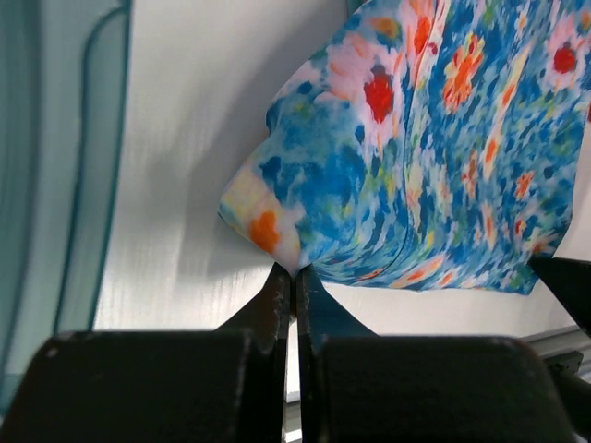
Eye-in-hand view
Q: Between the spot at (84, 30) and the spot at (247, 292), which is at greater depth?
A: the spot at (247, 292)
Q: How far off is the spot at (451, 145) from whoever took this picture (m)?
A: 0.240m
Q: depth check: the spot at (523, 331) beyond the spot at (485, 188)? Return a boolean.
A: true
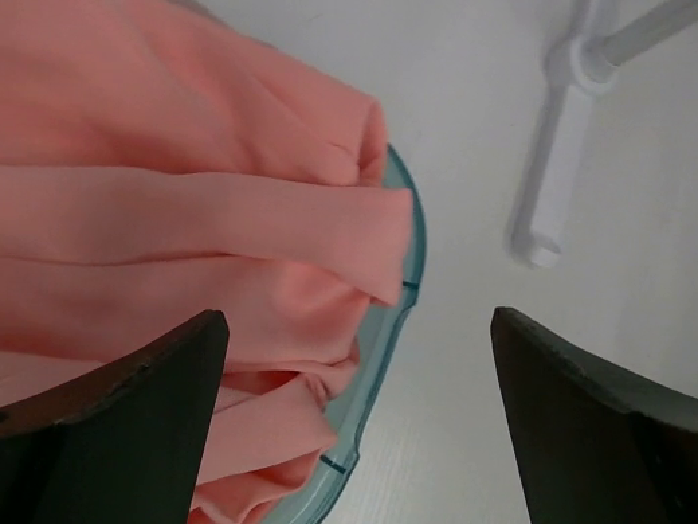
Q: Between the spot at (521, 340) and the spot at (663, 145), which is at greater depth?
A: the spot at (663, 145)
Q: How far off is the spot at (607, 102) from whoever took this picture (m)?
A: 0.449m
